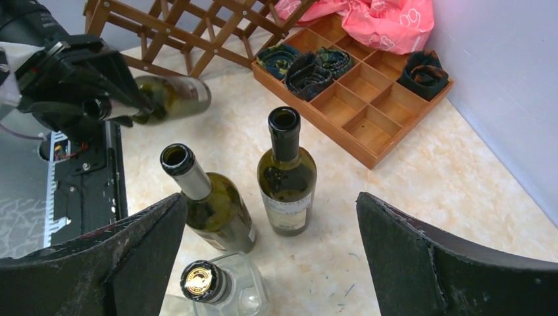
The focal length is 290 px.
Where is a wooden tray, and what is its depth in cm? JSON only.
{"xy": [365, 111], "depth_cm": 57.9}
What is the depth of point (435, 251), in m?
0.08
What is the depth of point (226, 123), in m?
0.62
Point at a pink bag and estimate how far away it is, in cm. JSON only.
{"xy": [390, 24], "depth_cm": 58.0}
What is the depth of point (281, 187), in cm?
32.9
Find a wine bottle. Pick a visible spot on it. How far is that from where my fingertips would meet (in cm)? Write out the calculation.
Where the fingertips would meet: at (271, 199), depth: about 14.9 cm
Wine bottle: at (287, 172), depth: about 32.1 cm
Ahead = object depth - fingertip depth = 32.1 - 14.9 = 17.2 cm
Right of the fingertips: about 1.4 cm
Down from the fingertips: about -0.6 cm
Distance = sqrt(ahead^2 + right^2 + down^2) = sqrt(17.2^2 + 1.4^2 + (-0.6)^2) = 17.3 cm
